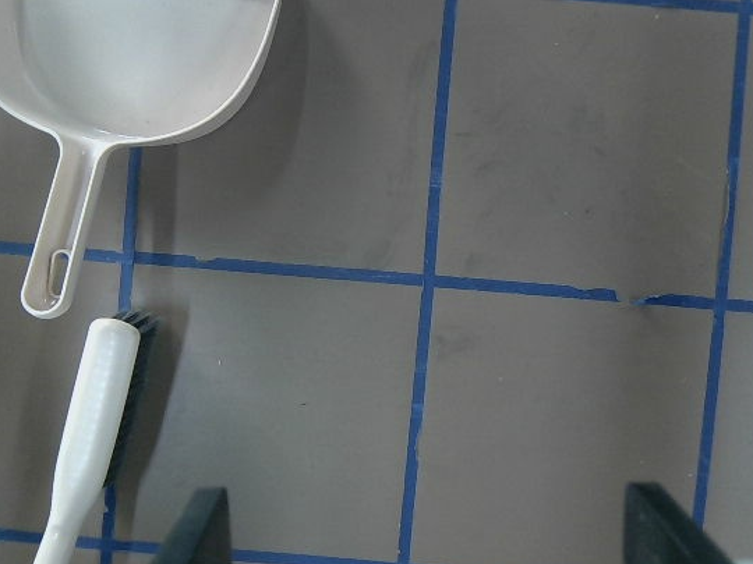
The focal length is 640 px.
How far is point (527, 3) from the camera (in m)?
0.513
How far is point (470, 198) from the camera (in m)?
0.519
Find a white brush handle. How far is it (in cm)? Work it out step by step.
Position in the image: (113, 341)
Opposite edges: (58, 456), (106, 469)
Apparent span = √((106 - 58)² + (469 - 456)²) = 50 px
Actual span ≈ 3.6 cm
Depth = focal length · actual span / apparent span = 640 · 3.6 / 50 = 46.1 cm
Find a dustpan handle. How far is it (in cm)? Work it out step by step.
Position in the image: (55, 266)
Opposite edges: (41, 316), (84, 145)
Apparent span = √((84 - 41)² + (316 - 145)²) = 176 px
Actual span ≈ 12.6 cm
Depth = focal length · actual span / apparent span = 640 · 12.6 / 176 = 45.8 cm
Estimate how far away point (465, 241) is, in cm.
52.0
